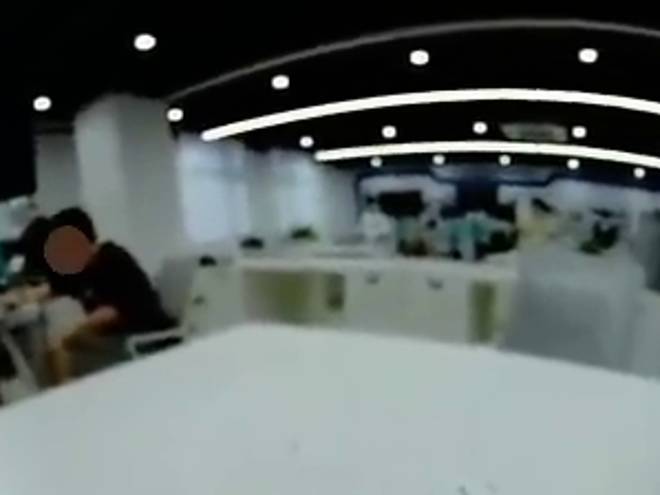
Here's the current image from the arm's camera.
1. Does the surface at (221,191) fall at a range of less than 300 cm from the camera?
no
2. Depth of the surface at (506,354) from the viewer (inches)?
35.2 in.
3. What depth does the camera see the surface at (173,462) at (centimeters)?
Approximately 44.6 cm.
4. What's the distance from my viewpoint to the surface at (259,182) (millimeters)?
I'd estimate 5541 mm.
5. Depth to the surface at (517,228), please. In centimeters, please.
Maybe 457.9 cm.
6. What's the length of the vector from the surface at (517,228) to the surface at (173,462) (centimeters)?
Looks like 466.9 cm.
